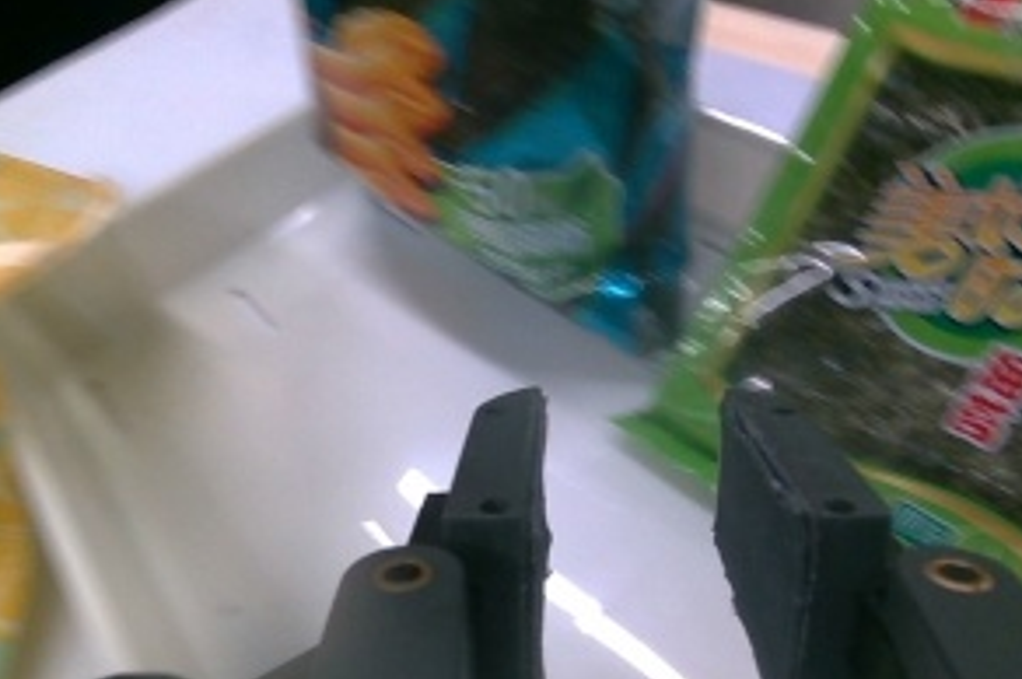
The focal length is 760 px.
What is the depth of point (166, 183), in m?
0.263
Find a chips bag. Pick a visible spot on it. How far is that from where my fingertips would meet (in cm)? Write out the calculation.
Where the fingertips would meet: at (626, 449), depth: about 11.2 cm
Chips bag: at (509, 106), depth: about 16.6 cm
Ahead = object depth - fingertip depth = 16.6 - 11.2 = 5.4 cm
Right of the fingertips: about -2.1 cm
Down from the fingertips: about -7.2 cm
Straight-line distance = sqrt(ahead^2 + right^2 + down^2) = sqrt(5.4^2 + (-2.1)^2 + (-7.2)^2) = 9.2 cm
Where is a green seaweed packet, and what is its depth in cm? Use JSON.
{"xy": [1013, 292], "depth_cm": 15.3}
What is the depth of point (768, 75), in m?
0.300
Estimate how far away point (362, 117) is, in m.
0.195
